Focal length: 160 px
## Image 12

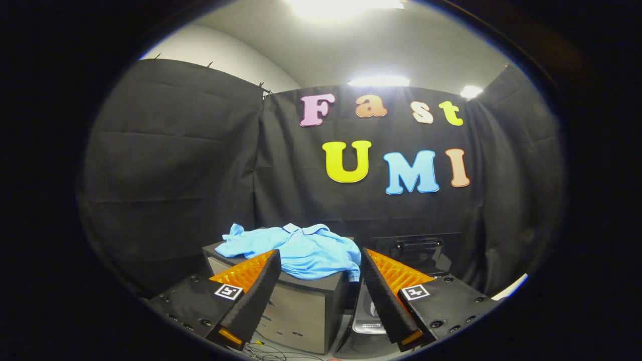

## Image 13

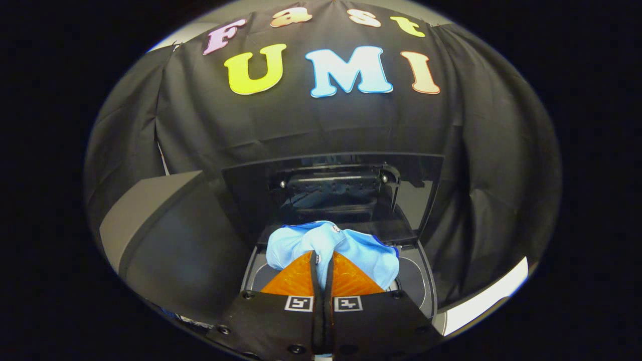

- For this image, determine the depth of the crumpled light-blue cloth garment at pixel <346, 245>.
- ~5.5 in
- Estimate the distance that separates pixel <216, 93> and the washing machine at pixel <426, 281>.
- ~41.6 in
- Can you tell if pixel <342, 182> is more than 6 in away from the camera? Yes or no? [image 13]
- yes
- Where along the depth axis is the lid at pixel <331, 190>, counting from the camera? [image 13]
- ~9.5 in
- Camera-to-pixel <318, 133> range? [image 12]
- ~43.0 in
